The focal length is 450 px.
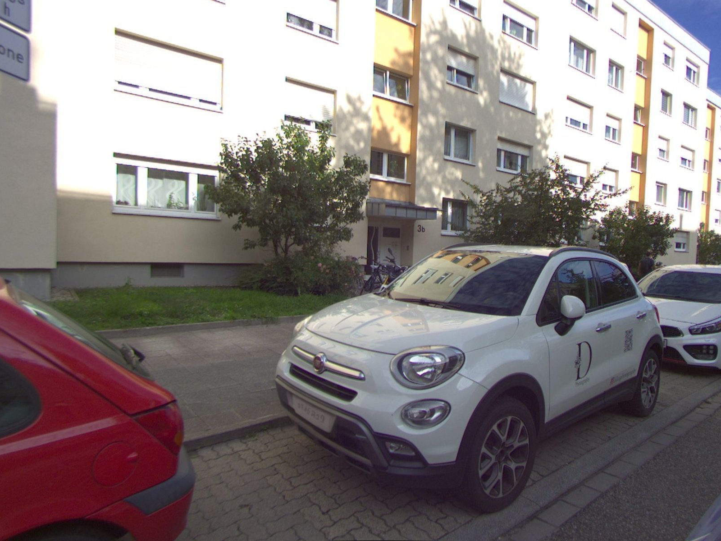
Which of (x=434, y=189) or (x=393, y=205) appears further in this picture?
(x=434, y=189)

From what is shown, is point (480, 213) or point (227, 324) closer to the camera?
point (227, 324)

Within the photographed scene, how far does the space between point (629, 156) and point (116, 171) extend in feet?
82.7

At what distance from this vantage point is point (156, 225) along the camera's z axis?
1136 cm

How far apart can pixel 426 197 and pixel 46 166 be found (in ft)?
37.3

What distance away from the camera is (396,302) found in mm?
3265

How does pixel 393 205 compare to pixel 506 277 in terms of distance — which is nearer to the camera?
pixel 506 277

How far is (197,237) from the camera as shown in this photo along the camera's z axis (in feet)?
39.1

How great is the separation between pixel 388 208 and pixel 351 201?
2.39 metres

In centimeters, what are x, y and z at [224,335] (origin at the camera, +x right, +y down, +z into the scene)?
(-203, 93, 684)

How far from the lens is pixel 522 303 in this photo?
10.1 ft

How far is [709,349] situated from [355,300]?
522cm

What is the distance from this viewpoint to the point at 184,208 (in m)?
12.2

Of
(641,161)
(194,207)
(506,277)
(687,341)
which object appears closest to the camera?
(506,277)

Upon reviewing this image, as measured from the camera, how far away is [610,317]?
357 cm

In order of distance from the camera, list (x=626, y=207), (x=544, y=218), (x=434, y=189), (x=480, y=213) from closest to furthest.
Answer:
1. (x=544, y=218)
2. (x=434, y=189)
3. (x=480, y=213)
4. (x=626, y=207)

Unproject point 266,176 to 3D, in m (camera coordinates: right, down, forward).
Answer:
(-2.17, -2.09, 10.46)

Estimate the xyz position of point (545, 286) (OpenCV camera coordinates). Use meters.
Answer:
(1.32, 0.11, 3.13)

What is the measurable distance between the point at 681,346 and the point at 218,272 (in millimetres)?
10499

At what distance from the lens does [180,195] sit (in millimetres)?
12142

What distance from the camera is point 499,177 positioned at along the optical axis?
18.4 metres

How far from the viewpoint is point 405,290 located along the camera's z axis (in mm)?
4140

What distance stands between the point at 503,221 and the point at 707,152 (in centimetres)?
3469
